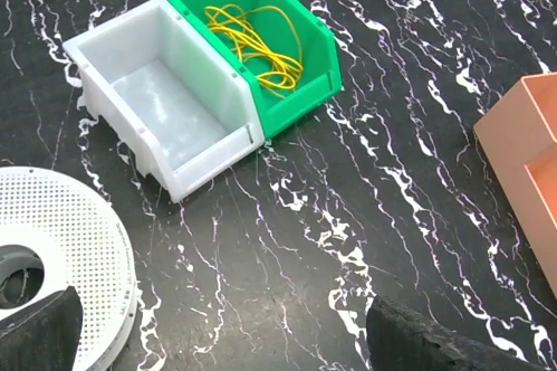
Cropping away the half of the image without the white bin at pixel (165, 91), which half would be kept, left or right? -> Left
If the gripper pushed the white perforated spool sideways away from itself, which way would the white perforated spool slide, right or left, from the camera's view? -> Left
